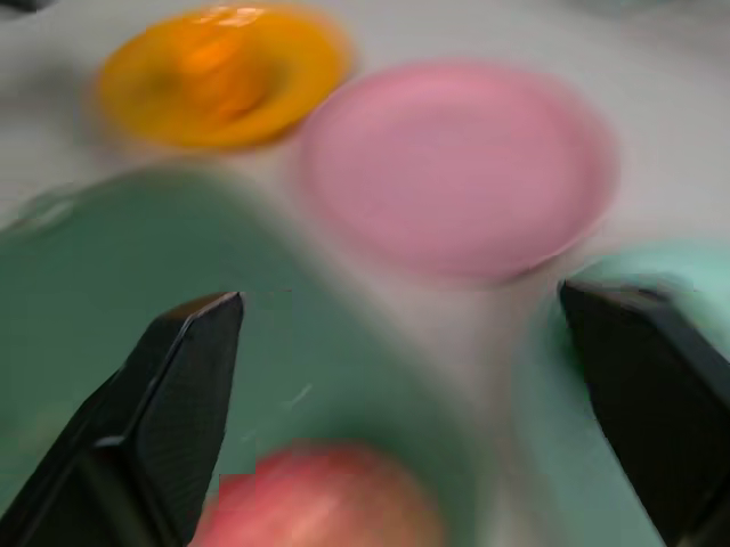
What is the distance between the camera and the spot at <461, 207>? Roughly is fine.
~0.28 metres
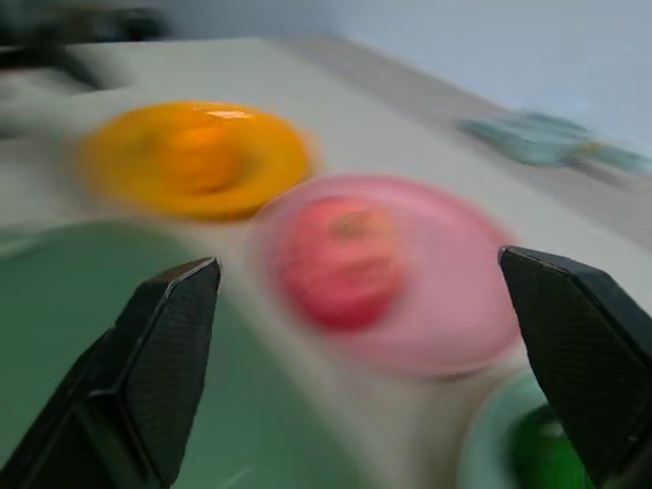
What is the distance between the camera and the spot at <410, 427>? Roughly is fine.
~0.21 metres
